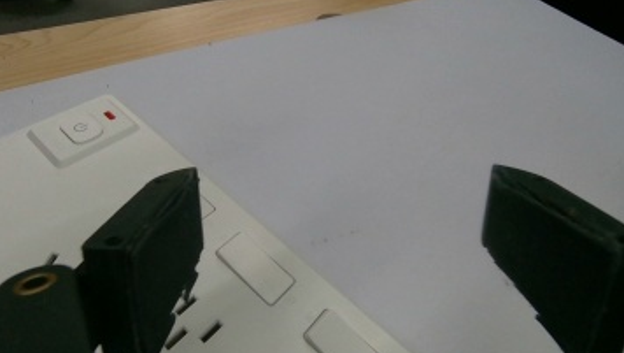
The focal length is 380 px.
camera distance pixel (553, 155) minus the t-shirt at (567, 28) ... t-shirt not visible
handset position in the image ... not in this picture
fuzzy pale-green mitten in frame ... NO
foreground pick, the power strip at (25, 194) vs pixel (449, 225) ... the power strip at (25, 194)
